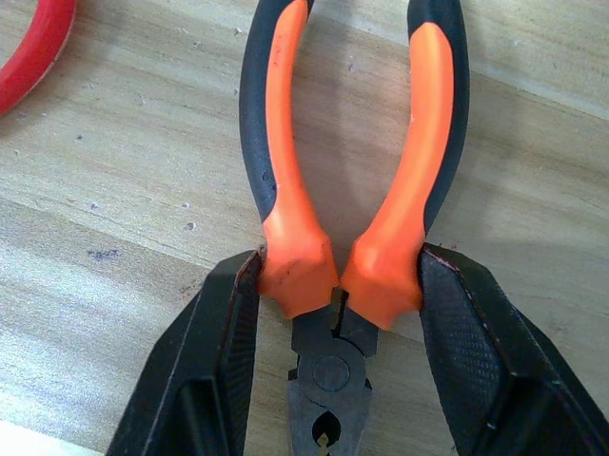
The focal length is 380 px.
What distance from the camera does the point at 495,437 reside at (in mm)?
64

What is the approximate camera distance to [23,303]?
0.104 meters

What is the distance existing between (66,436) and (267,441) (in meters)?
0.056

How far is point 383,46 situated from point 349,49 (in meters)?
0.011

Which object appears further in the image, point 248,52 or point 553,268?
point 553,268

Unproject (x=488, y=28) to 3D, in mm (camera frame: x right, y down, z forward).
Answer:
(58, -63, 114)

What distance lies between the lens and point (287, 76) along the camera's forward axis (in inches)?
3.50

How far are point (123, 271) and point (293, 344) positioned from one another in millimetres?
54

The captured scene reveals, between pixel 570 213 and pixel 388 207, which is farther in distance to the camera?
pixel 570 213

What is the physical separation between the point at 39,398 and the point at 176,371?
7.1cm

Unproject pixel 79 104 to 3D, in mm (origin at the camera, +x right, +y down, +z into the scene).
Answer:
(-65, -37, 107)

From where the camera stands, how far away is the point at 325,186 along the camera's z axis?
10.7 centimetres

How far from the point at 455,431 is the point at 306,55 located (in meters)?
0.102

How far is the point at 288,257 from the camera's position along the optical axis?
8.9 centimetres

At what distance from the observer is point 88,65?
0.352ft

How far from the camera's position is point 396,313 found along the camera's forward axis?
9.2cm

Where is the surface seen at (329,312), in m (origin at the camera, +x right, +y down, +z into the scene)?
(0.007, 0.021, 0.093)

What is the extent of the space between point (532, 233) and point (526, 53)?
57mm

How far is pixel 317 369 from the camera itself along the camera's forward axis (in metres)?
0.092

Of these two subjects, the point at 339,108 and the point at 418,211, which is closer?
the point at 418,211

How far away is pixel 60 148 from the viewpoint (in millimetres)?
106
